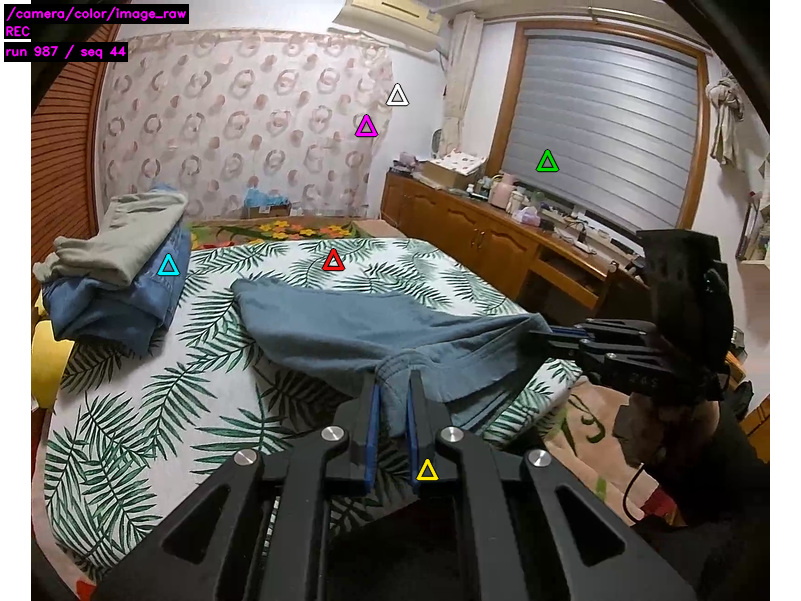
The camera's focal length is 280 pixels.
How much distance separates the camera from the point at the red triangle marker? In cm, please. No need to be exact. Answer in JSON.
{"answer_cm": 48}
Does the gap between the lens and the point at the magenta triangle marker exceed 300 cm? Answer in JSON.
{"answer": false}
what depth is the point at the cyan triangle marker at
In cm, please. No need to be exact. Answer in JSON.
{"answer_cm": 24}
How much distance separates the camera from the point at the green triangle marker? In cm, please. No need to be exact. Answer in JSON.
{"answer_cm": 152}
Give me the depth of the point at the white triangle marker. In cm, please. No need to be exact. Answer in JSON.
{"answer_cm": 183}
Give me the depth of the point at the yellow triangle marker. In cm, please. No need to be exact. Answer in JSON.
{"answer_cm": 7}
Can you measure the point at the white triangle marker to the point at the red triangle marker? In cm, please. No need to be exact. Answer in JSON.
{"answer_cm": 215}
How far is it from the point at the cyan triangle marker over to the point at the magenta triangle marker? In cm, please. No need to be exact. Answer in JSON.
{"answer_cm": 216}
